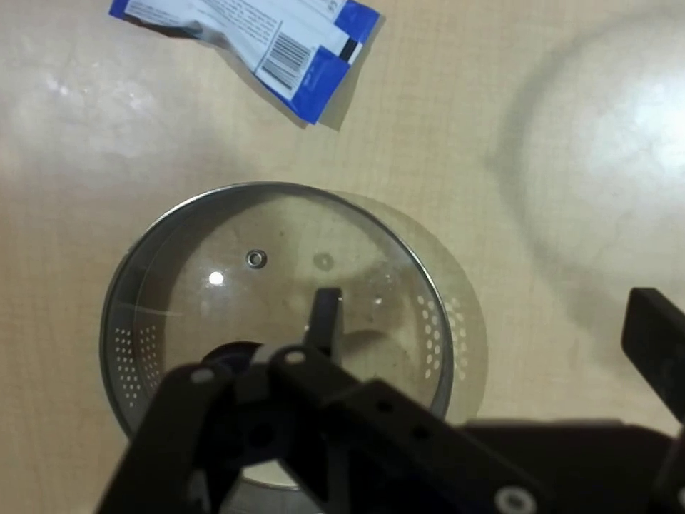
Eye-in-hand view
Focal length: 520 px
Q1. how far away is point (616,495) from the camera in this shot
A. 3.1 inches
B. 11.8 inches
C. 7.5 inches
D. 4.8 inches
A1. A.

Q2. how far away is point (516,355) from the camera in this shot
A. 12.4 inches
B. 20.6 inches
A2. A.

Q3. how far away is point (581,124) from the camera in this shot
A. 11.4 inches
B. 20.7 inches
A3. A.

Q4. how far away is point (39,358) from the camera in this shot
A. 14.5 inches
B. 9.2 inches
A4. A.

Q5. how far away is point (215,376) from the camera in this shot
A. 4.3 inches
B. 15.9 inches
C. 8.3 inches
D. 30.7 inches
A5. A.

